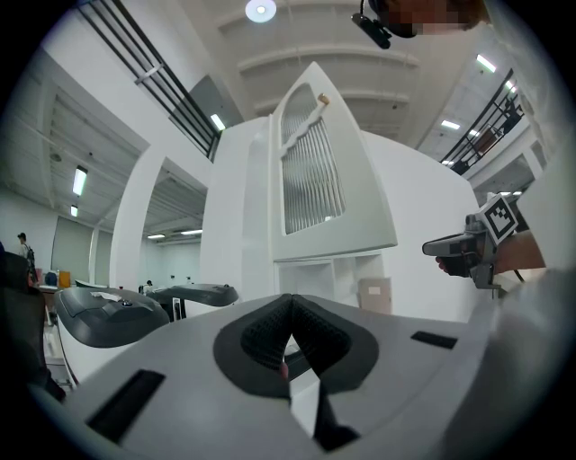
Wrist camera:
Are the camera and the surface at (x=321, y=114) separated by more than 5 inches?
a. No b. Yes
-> b.
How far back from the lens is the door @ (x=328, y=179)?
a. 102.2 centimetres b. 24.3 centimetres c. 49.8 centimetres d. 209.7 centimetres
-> b.
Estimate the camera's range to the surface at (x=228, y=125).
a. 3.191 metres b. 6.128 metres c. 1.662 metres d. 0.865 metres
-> a.
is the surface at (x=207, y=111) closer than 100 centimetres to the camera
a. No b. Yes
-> a.
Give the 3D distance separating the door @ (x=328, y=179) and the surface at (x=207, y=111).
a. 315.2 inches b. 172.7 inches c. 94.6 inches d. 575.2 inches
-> b.
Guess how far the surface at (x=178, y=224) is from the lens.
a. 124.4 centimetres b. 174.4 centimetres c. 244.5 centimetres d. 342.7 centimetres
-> d.
